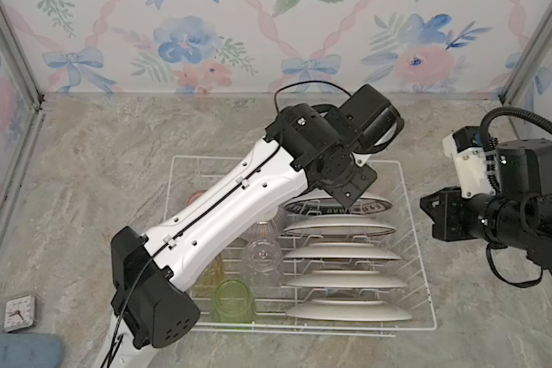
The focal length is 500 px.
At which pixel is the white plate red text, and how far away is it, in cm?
(328, 250), 84.5 cm
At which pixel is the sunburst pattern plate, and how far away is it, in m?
(340, 228), 0.940 m
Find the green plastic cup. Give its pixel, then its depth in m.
(232, 298), 0.798 m
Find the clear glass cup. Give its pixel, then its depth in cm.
(264, 260), 84.0 cm
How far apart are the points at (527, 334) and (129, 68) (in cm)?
98.8
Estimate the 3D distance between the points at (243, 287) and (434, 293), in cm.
37.4
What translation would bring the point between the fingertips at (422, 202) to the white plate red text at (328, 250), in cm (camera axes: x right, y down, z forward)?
-12.3, 9.3, 10.6
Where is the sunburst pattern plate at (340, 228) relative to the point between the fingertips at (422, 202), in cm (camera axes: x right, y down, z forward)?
-8.4, 7.1, 20.0
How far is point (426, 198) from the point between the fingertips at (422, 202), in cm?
1.6
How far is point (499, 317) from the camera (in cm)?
88.9
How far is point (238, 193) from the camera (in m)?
0.52
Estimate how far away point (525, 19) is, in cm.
109.4
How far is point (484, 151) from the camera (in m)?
0.63
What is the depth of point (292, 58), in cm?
118.6
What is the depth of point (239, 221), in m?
0.51
